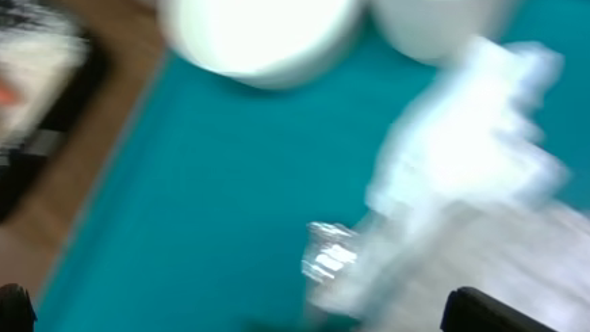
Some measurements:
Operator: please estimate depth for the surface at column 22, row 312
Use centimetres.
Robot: The surface at column 22, row 312 sits about 9 cm away.
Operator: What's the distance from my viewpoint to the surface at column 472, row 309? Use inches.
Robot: 4 in, roughly.
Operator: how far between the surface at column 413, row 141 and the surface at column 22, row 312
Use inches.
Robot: The distance is about 7 in.
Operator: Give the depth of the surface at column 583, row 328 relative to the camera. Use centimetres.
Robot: 17 cm.
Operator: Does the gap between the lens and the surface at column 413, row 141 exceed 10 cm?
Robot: yes
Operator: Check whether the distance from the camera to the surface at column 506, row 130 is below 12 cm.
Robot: no
